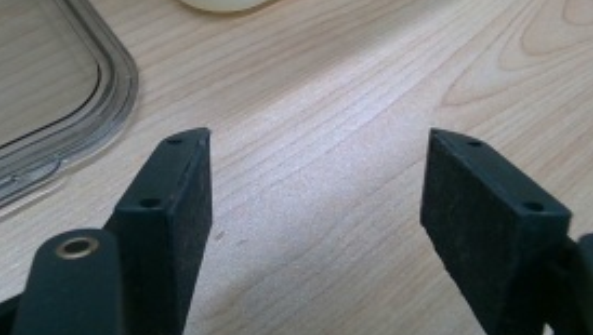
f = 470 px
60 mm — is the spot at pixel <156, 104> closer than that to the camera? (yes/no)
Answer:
No.
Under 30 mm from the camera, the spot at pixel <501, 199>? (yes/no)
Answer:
No.
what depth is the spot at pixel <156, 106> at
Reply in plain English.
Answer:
Looking through the camera, the spot at pixel <156, 106> is about 152 mm away.
